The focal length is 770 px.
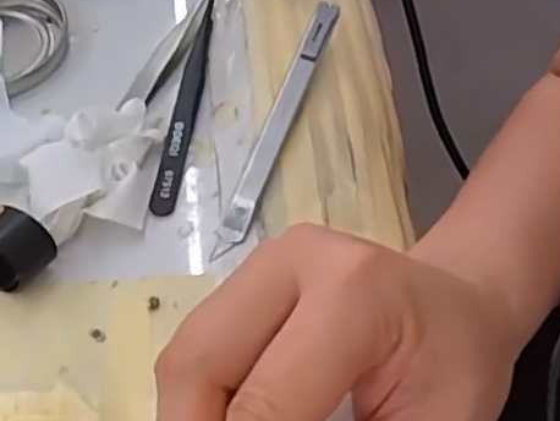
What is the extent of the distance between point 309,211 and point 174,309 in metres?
0.070

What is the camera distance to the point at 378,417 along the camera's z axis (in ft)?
0.648

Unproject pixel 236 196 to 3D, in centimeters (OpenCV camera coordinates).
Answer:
(-1.8, -0.5, 31.6)

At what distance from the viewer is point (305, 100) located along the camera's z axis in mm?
341

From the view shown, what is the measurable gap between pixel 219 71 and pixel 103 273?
0.122 meters

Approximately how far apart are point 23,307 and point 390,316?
157 mm

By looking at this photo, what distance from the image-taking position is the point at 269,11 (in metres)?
0.394

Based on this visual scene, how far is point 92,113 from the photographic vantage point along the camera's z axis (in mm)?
320

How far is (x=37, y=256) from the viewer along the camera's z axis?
279 millimetres

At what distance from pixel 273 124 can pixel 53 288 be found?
0.115 metres

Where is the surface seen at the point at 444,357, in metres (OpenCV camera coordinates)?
(0.041, 0.037, 0.194)

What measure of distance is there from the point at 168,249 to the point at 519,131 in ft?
0.585

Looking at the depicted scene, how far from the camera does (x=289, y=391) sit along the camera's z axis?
174 millimetres

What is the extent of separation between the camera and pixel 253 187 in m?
0.318

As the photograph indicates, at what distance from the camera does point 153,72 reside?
355mm

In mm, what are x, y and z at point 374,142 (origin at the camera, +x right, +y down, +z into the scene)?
(40, -29, 343)

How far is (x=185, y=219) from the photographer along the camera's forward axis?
1.022ft

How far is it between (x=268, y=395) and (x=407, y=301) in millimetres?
43
